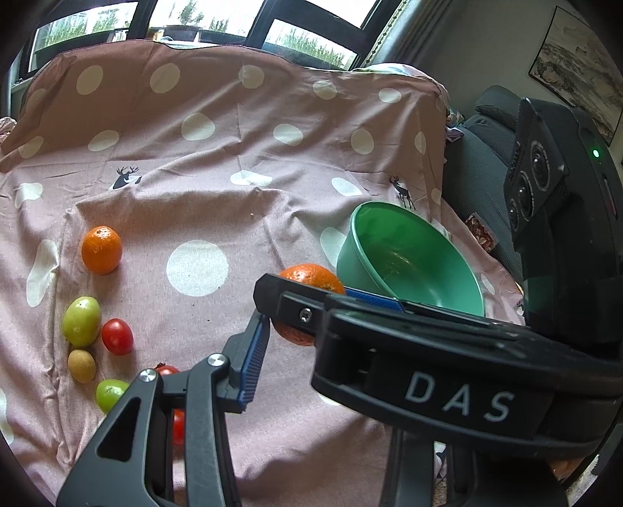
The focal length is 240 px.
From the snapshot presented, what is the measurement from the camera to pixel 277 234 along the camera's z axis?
0.271m

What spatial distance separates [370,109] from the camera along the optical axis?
556 millimetres

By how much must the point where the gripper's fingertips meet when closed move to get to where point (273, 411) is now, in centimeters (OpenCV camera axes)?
(-3.1, 9.2, 3.2)

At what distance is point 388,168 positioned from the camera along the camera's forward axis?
573 mm

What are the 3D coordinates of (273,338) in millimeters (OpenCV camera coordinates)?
(-36, 77, 210)

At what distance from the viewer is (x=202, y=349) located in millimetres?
177

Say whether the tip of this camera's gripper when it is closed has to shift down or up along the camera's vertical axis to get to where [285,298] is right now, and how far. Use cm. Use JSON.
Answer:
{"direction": "up", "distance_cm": 1.9}

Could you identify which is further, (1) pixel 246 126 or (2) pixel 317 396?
(1) pixel 246 126

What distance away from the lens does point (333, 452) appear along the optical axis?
0.131 meters

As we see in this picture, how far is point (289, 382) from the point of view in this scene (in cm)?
18.6

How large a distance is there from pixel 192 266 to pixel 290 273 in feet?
0.509

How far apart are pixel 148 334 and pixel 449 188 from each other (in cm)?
84.8

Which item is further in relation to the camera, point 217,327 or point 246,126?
point 246,126

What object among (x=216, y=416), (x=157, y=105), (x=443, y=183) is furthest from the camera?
(x=443, y=183)

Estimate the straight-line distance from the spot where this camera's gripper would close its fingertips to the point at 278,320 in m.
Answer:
0.042

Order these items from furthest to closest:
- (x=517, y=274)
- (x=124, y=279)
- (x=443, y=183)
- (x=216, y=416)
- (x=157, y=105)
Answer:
(x=443, y=183), (x=517, y=274), (x=157, y=105), (x=124, y=279), (x=216, y=416)

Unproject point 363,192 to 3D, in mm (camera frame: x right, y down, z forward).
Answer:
(106, -130, 477)

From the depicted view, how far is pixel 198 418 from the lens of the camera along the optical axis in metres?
0.050

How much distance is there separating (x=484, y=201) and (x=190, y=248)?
817mm

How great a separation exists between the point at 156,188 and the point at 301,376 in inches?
10.41

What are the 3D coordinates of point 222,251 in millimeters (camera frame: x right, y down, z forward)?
(-100, -5, 255)

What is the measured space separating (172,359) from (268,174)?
32.5cm

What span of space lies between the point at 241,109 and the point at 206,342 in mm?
458

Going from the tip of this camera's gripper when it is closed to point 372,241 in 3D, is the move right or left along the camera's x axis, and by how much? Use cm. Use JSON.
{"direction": "right", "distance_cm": 8.9}

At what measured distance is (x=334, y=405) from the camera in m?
0.173

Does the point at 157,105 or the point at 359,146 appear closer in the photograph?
the point at 157,105

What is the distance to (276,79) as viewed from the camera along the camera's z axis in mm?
466
